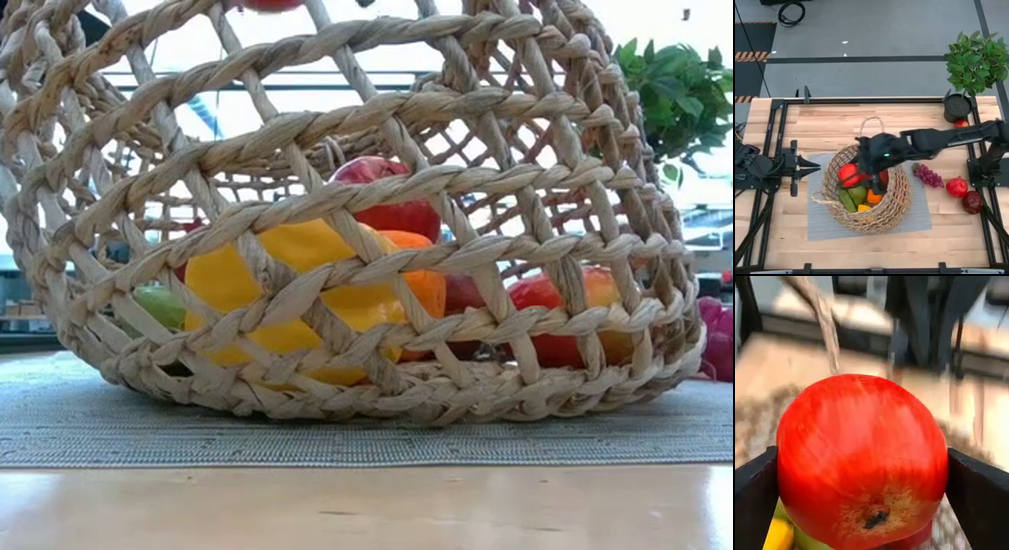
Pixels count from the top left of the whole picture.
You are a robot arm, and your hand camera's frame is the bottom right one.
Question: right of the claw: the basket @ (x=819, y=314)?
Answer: No.

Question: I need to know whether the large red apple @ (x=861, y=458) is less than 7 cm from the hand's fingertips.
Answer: Yes.

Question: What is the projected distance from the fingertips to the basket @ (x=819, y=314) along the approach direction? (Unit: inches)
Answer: 4.3 in.

